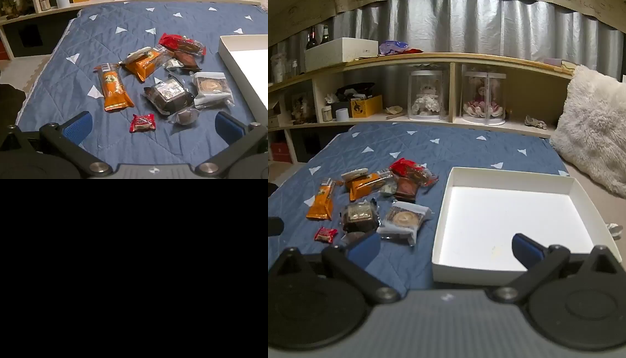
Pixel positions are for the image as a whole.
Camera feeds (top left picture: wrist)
required jaw opening for the small red candy seen at (143, 122): 28mm
length estimate for the small red candy seen at (143, 122): 43mm
